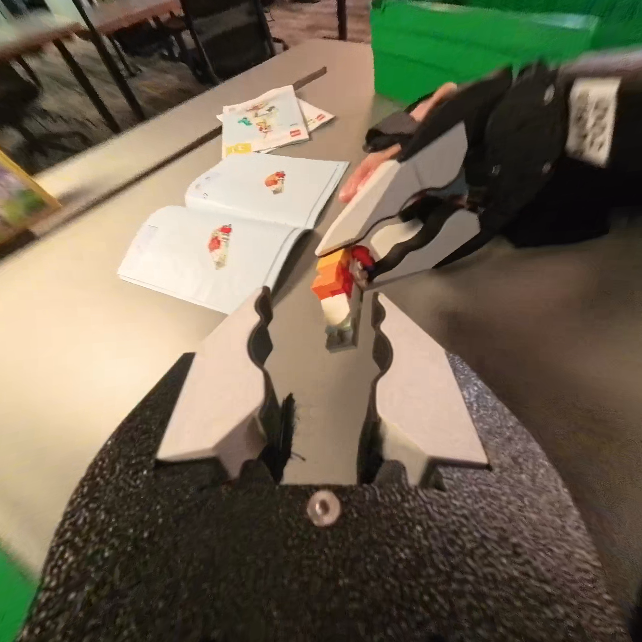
Operator: How far into the scene is the spot at pixel (569, 145), counting from the camera? (Unit: cm) Reply in plain English.
Robot: The camera is separated from the spot at pixel (569, 145) by 16 cm.
Operator: Distance, the green bin @ (469, 45) to the grey table @ (69, 330)? (Unit: cm) Reply in plain English.
Robot: The green bin @ (469, 45) and the grey table @ (69, 330) sit about 51 cm from each other.
Operator: What is the distance between the camera and the spot at pixel (265, 316)? (Unit: cm) Reply in plain English.
Robot: Relative to the camera, the spot at pixel (265, 316) sits at a depth of 12 cm.
Operator: Is the green bin @ (469, 45) nearer than 10 cm to the camera or not? Yes or no?
Robot: No
Operator: How far into the scene is the open instruction booklet @ (225, 222), counting from the camera? (Unit: cm) Reply in plain English.
Robot: The distance between the camera and the open instruction booklet @ (225, 222) comes out to 28 cm.
Operator: Please tell me the depth of the spot at pixel (357, 101) as seen from the camera. (Unit: cm) Reply in plain English.
Robot: The depth of the spot at pixel (357, 101) is 43 cm.
Operator: What is the distance between the camera and the spot at pixel (598, 506)? (Unit: cm) Reply in plain English.
Robot: From the lens, the spot at pixel (598, 506) is about 14 cm away.
Operator: The open instruction booklet @ (225, 222) from the spot at pixel (598, 506), distance? (Unit: cm) Reply in plain English.
Robot: The distance separating the open instruction booklet @ (225, 222) and the spot at pixel (598, 506) is roughly 35 cm.
